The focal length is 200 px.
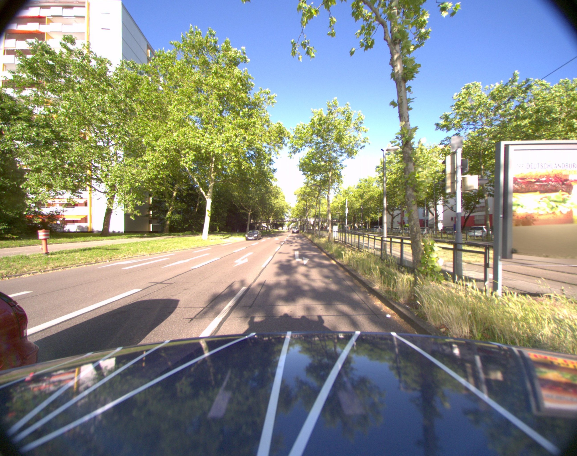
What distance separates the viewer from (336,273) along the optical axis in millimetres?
7240

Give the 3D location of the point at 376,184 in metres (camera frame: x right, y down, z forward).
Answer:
(20.91, -11.06, 48.67)

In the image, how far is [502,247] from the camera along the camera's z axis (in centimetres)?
320

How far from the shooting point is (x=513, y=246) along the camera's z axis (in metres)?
3.12

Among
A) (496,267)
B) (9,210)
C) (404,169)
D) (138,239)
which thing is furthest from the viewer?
(138,239)

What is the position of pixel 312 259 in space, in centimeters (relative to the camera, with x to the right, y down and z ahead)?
(117, 152, 1050)

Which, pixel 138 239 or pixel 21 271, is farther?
pixel 138 239

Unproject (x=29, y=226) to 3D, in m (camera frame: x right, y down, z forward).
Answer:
(-20.59, -0.30, 16.02)

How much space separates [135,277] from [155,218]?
117 ft

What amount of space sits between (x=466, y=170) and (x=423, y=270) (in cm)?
338

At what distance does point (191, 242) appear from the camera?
2001 cm

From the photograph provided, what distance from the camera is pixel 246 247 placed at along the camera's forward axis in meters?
18.9

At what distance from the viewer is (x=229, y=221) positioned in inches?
2242

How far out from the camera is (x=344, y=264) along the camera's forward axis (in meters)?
7.76

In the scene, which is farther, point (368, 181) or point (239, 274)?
point (368, 181)

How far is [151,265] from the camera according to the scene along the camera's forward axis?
10188mm

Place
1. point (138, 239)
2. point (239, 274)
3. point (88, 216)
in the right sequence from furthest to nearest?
1. point (88, 216)
2. point (138, 239)
3. point (239, 274)

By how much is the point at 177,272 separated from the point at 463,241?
9.93 metres

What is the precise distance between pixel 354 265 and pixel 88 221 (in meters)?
47.4

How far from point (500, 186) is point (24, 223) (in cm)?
2581

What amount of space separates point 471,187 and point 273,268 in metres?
6.92

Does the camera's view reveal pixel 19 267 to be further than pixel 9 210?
No

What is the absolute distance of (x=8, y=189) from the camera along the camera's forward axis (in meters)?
13.5
